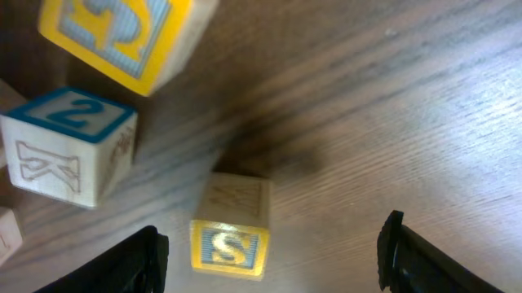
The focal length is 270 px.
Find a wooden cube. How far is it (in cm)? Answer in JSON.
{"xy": [69, 131], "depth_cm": 8.4}
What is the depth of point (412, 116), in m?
0.10
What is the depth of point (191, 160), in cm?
12.0
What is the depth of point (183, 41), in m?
0.07
